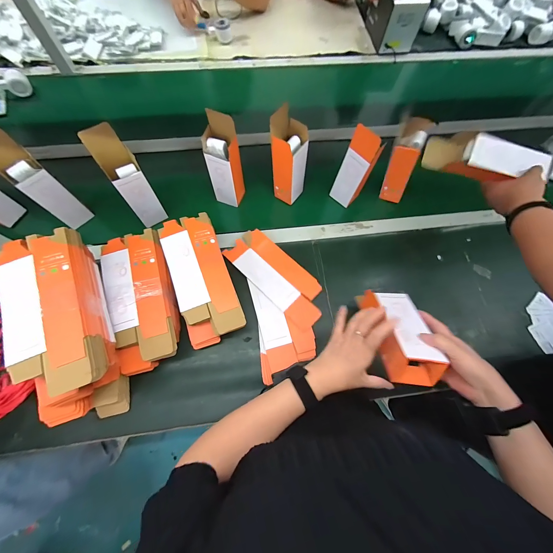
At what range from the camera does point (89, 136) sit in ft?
1.641

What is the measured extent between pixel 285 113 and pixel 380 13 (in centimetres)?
81.4

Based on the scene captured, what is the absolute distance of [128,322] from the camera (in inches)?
20.17

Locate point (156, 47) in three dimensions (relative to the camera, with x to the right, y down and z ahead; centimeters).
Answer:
(-43.9, -83.5, 94.4)

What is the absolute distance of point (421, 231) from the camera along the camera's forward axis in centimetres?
73.0

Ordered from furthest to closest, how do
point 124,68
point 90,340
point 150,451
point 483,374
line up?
point 150,451 → point 124,68 → point 90,340 → point 483,374

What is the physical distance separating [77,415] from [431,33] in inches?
66.02

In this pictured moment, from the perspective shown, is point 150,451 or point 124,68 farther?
point 150,451

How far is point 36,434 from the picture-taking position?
1.672 feet

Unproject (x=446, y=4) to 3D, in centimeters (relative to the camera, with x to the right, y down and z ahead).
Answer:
(67.5, -107.5, 102.5)

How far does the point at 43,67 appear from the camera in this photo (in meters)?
0.927

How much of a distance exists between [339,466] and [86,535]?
1472mm

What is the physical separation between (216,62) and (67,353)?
1.056 meters

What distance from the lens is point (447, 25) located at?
3.376ft

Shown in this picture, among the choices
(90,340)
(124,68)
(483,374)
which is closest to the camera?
(483,374)

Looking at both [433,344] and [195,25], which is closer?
[433,344]

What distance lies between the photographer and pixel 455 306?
0.672 m

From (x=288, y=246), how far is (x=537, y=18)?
1.405m

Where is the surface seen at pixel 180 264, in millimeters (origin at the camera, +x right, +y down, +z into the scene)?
(-207, -25, 558)

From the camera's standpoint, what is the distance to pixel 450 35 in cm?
103.9

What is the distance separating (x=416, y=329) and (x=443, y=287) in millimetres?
342

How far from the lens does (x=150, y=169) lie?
0.738 m

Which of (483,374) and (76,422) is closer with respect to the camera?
(483,374)
